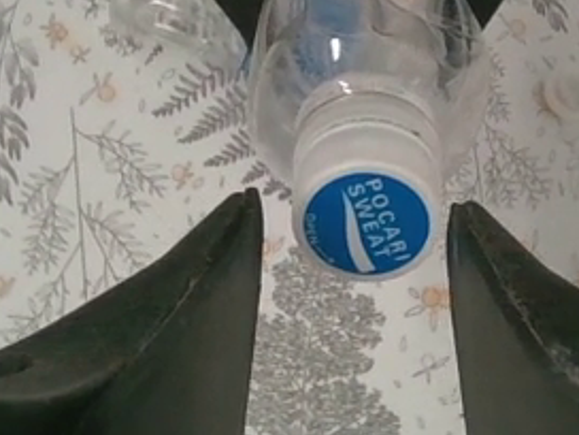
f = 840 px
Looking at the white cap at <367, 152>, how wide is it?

0.028 m wide.

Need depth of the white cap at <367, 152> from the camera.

Depth: 0.159 m.

